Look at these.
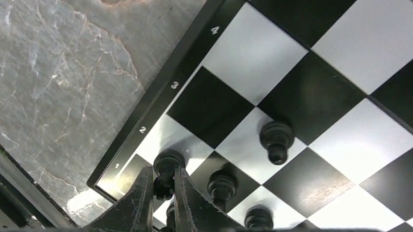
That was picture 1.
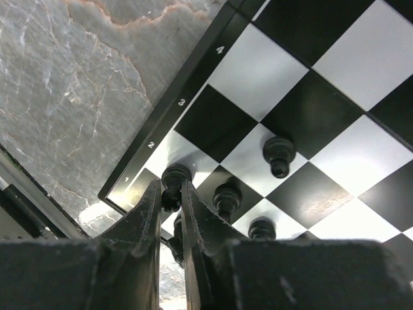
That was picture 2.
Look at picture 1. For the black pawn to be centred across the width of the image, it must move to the left.
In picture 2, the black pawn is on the right.
